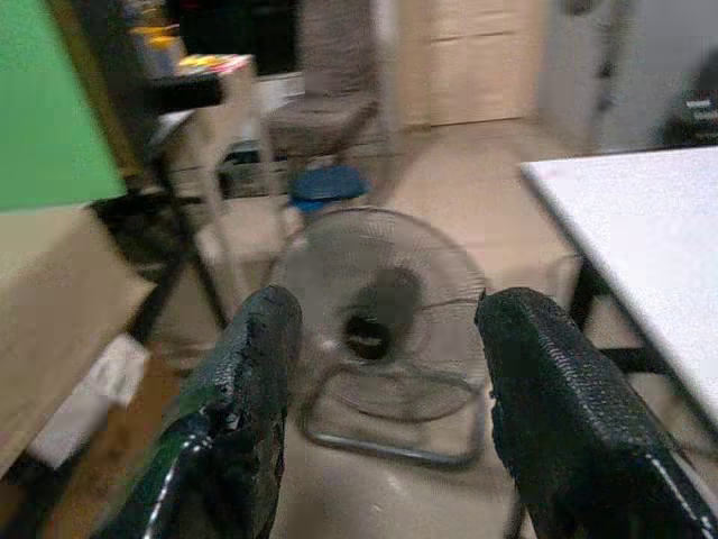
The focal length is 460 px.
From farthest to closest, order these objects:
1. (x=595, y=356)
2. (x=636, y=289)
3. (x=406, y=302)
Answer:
(x=406, y=302) > (x=636, y=289) > (x=595, y=356)

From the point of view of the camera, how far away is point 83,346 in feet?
1.542

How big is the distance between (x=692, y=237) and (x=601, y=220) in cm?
7.6

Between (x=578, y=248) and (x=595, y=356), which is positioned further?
(x=578, y=248)

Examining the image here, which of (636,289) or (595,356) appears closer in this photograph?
(595,356)

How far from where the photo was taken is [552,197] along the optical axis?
513 mm

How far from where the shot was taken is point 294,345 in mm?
93

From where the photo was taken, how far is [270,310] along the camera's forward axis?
0.086 meters

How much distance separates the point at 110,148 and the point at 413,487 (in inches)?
33.94

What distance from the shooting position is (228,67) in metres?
1.068

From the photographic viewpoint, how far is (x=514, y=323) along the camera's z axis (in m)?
0.083

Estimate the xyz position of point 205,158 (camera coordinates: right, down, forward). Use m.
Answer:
(-0.303, -0.207, 0.896)

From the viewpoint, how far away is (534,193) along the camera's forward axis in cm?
55.1

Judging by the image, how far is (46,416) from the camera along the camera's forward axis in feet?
1.379

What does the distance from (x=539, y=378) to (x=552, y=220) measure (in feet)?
1.562

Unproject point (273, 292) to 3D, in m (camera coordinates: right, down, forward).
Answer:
(-0.018, 0.006, 0.094)

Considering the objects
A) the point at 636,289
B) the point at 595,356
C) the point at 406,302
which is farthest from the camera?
the point at 406,302

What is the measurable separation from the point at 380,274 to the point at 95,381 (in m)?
0.495

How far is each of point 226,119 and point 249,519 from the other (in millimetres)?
1065

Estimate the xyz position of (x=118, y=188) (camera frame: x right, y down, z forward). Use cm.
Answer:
(-27.8, -8.8, 52.3)

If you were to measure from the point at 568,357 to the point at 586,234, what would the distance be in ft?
1.387

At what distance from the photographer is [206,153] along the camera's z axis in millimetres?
905

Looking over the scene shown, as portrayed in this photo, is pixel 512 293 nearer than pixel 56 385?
Yes
